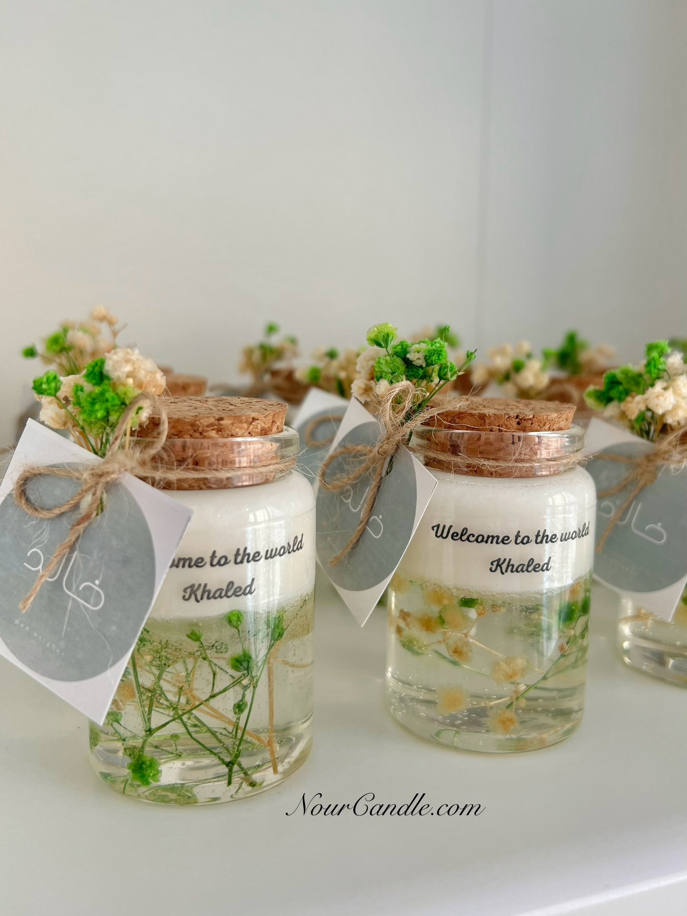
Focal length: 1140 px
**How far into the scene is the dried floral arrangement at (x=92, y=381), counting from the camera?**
~22 cm

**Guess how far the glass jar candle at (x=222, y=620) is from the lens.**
~23 cm

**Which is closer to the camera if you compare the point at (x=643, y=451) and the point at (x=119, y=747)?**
the point at (x=119, y=747)

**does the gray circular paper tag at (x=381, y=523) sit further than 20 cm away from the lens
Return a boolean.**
true

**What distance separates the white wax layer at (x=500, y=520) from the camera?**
~25 cm

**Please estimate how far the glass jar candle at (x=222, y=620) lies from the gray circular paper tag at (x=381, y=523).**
~5 cm

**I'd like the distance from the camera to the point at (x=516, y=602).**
~25 cm

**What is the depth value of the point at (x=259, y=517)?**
~23 cm

